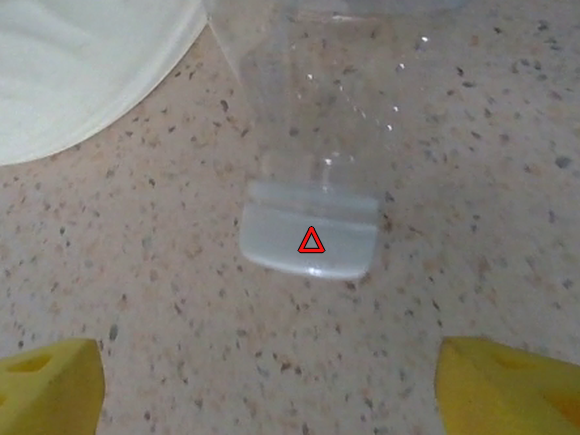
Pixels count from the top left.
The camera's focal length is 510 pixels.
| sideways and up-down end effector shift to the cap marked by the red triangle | 1 cm to the right, then 1 cm up |
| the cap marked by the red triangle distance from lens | 11 cm |
